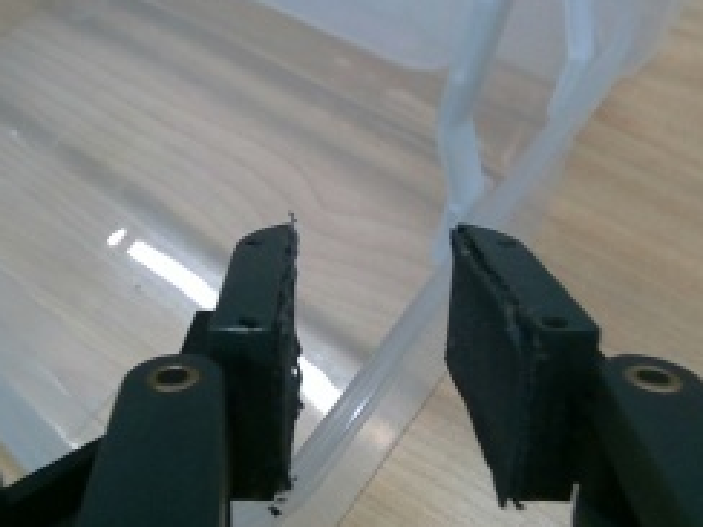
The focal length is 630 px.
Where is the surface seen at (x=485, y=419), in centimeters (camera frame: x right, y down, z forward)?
(1.9, 2.2, 9.0)

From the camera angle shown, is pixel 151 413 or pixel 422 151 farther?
pixel 422 151

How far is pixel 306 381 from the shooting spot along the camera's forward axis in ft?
0.74

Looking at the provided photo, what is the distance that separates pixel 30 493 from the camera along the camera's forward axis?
0.203ft

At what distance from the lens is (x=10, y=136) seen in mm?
299

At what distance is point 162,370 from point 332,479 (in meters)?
0.15

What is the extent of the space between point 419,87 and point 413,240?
0.09m

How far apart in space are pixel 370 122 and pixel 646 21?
0.14m

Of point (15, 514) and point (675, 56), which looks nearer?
point (15, 514)

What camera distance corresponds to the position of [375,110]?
0.29 metres

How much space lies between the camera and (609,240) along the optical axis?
0.802ft

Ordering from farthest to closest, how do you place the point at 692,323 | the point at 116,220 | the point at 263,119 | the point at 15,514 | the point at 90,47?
1. the point at 90,47
2. the point at 263,119
3. the point at 116,220
4. the point at 692,323
5. the point at 15,514

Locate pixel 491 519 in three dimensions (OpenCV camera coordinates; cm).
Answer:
(4.3, 7.9, 19.9)

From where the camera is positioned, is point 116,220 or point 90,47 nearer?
point 116,220

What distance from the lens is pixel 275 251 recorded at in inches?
3.89

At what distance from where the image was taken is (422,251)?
24.8cm

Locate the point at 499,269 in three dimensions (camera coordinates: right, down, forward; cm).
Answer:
(2.1, 0.1, 8.9)

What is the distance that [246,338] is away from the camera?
0.250 feet

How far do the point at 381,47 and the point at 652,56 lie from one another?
0.13 metres

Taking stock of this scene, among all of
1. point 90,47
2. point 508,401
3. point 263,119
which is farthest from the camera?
point 90,47

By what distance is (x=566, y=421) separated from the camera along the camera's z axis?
0.08 meters

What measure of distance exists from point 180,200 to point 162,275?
3.7 centimetres

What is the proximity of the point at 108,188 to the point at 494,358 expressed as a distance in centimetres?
23.6
